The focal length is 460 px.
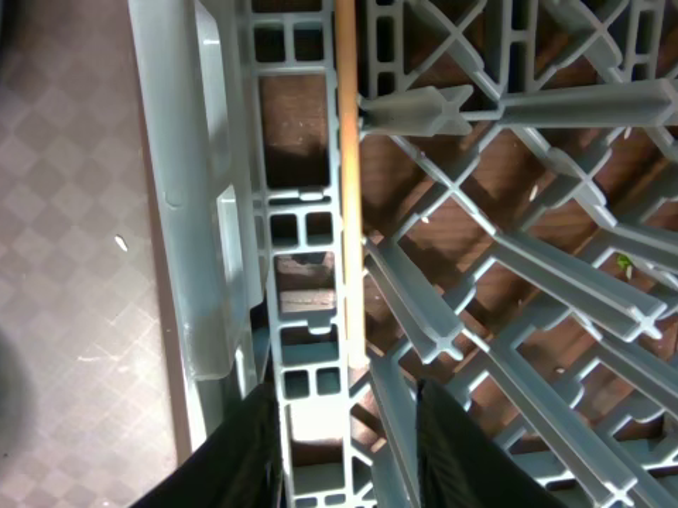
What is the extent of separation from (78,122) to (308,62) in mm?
89

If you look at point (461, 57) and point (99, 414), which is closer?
point (461, 57)

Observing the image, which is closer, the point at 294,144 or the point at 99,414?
the point at 294,144

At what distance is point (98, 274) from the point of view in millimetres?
186

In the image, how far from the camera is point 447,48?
16.3 cm

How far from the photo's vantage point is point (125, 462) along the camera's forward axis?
0.691ft

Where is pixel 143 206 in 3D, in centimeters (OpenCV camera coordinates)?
(-7.7, -1.9, 18.0)

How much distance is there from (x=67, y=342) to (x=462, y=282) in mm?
168

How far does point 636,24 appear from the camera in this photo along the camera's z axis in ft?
0.550

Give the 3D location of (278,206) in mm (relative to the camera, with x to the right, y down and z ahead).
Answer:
(-23, -18, 173)

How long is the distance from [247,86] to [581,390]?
18.7 centimetres

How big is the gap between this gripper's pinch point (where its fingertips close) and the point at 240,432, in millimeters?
26

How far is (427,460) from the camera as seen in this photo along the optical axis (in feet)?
0.240

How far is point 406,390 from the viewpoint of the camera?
0.579 ft

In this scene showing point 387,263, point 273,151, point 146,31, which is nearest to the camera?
point 146,31

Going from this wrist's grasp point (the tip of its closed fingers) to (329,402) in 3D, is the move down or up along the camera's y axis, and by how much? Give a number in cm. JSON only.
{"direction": "down", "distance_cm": 3.0}

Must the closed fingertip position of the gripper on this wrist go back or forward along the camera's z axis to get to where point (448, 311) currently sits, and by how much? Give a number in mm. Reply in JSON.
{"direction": "forward", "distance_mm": 22}

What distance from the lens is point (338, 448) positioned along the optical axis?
0.730ft

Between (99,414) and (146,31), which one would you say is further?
(99,414)

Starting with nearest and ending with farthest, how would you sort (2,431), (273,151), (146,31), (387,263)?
(146,31) < (387,263) < (273,151) < (2,431)

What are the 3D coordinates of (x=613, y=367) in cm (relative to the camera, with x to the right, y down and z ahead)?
(11.9, 4.9, 19.7)

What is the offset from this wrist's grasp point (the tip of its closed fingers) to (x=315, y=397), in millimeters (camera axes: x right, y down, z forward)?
(-9, 27, 101)

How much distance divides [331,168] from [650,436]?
0.728 feet

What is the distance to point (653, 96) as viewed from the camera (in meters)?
0.102

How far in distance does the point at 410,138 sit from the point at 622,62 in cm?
8.5

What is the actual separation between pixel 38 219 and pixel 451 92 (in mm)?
164

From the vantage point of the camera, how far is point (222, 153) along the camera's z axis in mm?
106
